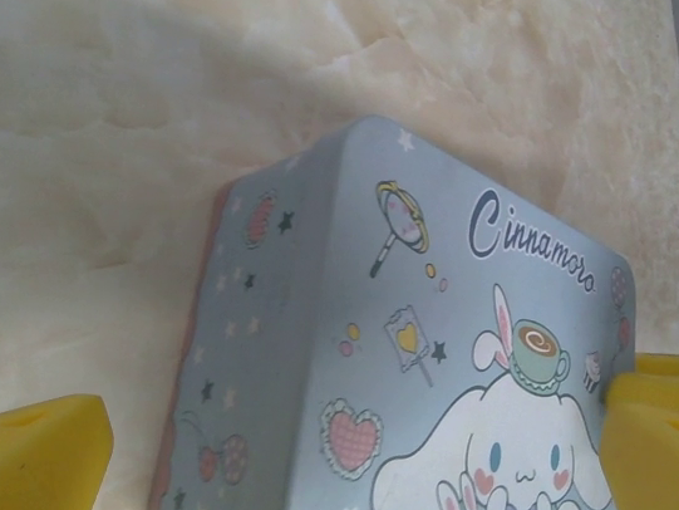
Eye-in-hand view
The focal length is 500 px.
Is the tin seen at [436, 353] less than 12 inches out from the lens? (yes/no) Yes.
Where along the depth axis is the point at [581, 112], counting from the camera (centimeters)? 37.0 centimeters, roughly.
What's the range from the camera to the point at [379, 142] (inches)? Roughly 4.9 inches.
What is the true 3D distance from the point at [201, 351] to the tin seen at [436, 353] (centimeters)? It's about 7.2 centimeters.
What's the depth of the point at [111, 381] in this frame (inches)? About 5.9 inches.
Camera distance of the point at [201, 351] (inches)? It's about 6.0 inches away.
